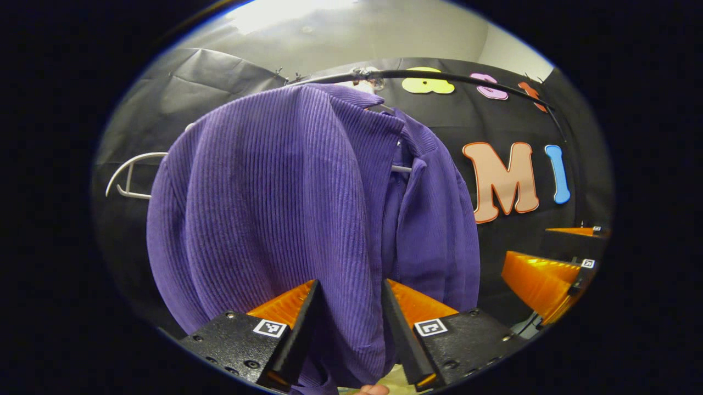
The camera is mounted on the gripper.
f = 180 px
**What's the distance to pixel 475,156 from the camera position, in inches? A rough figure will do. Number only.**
16

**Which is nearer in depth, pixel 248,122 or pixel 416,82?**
pixel 248,122

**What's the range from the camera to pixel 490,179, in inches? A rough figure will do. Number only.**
16

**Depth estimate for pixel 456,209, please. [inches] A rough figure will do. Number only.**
8

